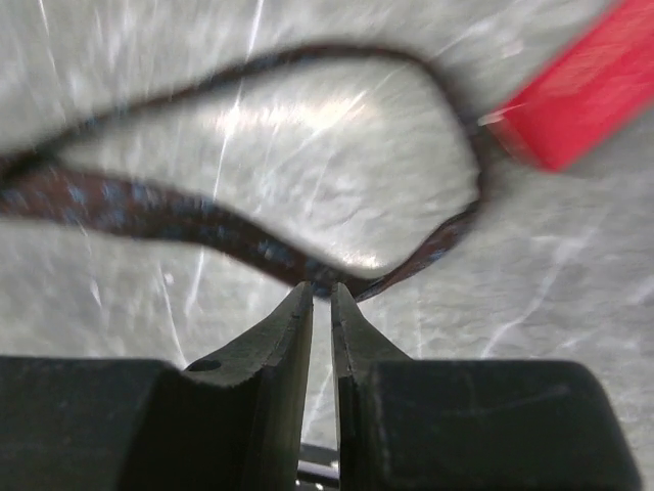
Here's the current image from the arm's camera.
Distance (the small red bar at 582,92, pixel 329,82): 14.1 centimeters
distance from camera to pixel 511,183: 23.1 centimeters
point-to-point distance pixel 272,42–pixel 511,183: 17.3 centimeters
range pixel 596,298 to pixel 125,27: 36.3 centimeters
depth gap pixel 8,257 vs pixel 125,27: 10.1 centimeters
